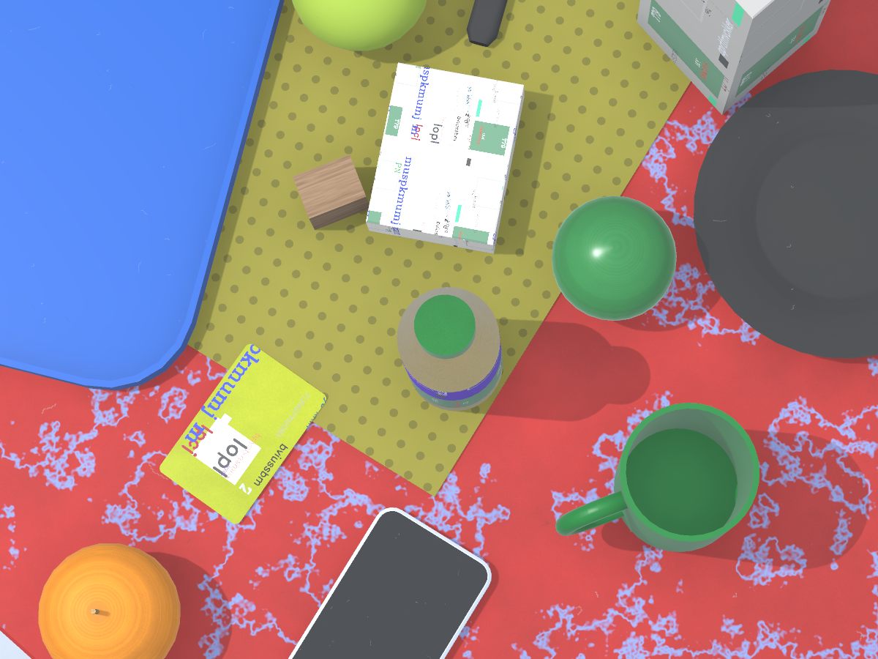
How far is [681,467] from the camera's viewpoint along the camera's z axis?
1239mm

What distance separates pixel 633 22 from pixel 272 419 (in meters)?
0.30

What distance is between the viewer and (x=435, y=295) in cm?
115.1

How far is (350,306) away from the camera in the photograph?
1263mm

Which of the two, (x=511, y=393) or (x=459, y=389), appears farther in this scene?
(x=511, y=393)

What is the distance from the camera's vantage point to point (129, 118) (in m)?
1.28

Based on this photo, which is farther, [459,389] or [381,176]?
[381,176]

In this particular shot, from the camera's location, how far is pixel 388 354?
1.26m

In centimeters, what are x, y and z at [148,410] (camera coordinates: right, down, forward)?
(-15.9, 4.4, 126.1)

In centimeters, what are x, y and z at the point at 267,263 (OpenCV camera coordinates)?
(-9.5, -3.6, 126.9)

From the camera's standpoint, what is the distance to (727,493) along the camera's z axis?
1236 mm

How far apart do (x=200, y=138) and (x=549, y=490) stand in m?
0.28

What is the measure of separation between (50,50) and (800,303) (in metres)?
0.44

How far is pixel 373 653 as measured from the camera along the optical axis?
122.8 centimetres

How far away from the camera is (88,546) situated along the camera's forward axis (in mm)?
1212

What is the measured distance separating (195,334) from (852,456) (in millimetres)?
365

